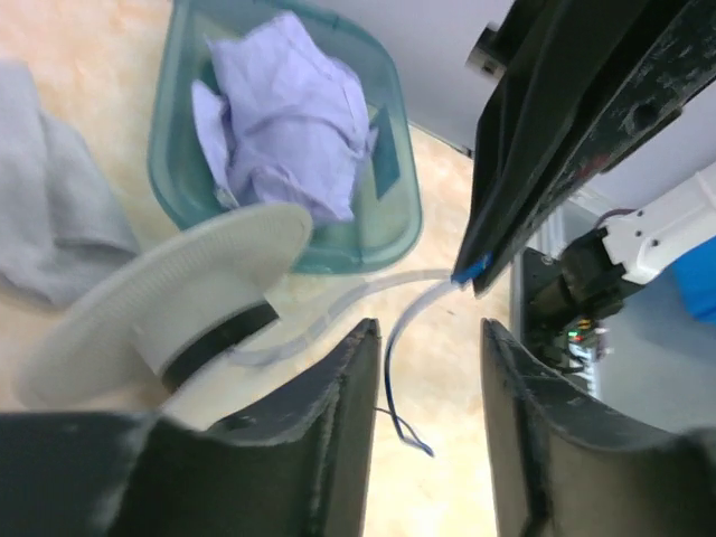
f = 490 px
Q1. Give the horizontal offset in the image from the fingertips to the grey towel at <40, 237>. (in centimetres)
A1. 29.7 left

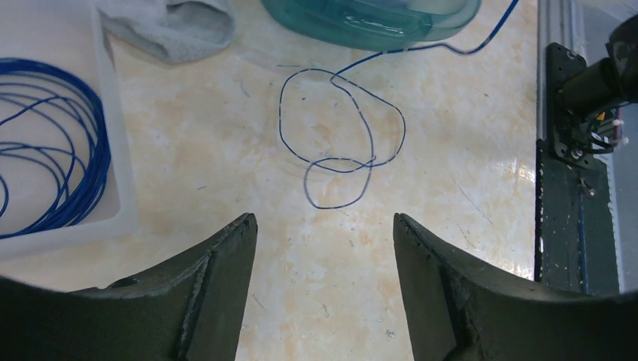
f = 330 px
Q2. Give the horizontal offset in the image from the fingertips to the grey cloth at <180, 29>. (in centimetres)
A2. 13.2 left

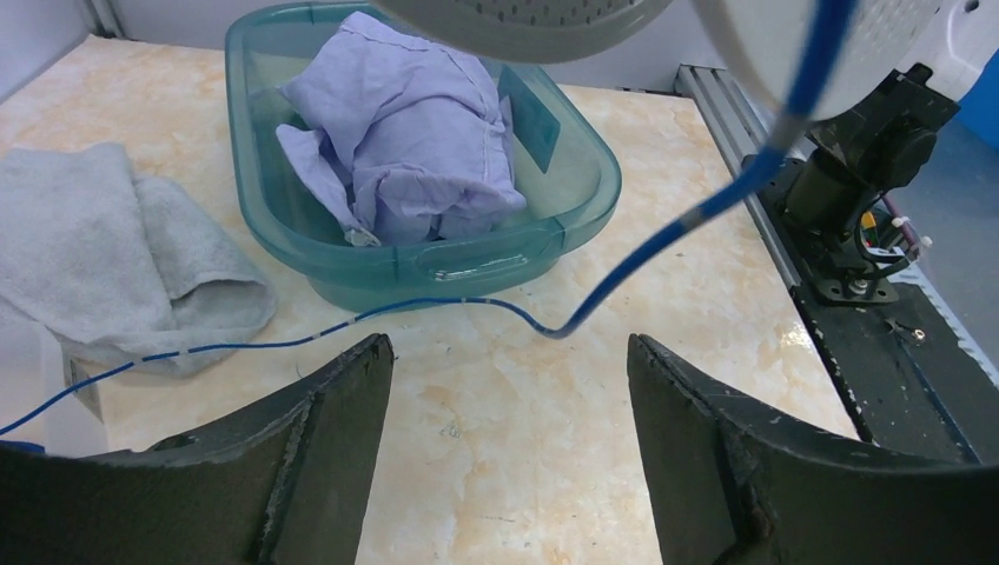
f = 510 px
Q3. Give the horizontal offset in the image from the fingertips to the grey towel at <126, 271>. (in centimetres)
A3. 23.7 left

